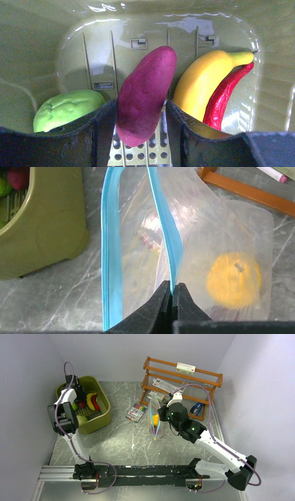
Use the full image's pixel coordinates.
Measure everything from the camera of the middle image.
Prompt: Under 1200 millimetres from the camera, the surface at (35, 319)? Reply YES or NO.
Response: YES.

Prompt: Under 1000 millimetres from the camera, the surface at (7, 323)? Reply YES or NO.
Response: YES.

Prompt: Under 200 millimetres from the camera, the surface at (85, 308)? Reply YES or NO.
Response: NO.

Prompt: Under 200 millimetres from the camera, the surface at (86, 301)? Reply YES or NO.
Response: NO.

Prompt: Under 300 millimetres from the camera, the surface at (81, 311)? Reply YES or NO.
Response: NO.

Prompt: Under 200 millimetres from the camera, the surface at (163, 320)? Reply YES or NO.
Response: YES.

